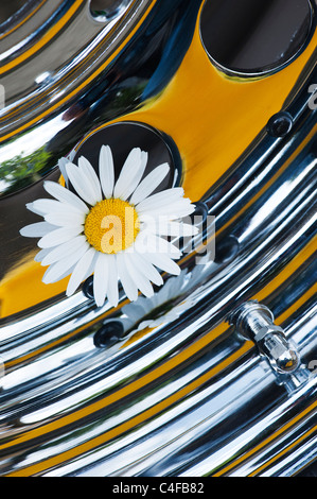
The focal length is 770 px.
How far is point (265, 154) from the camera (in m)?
0.30
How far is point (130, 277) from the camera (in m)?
0.28
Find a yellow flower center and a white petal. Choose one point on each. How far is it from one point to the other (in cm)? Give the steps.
Yellow flower center: at (111, 226), depth ≈ 26.7 cm
White petal: at (101, 278), depth ≈ 27.5 cm
Offset across the image ≈ 1.9 cm
Depth offset = 27.5 - 26.7 = 0.8 cm
Straight-line distance = √(offset across the image² + depth offset²) = √(1.9² + 0.8²) = 2.1 cm
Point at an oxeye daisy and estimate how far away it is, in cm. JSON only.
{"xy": [109, 226], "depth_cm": 26.6}
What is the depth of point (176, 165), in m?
0.29
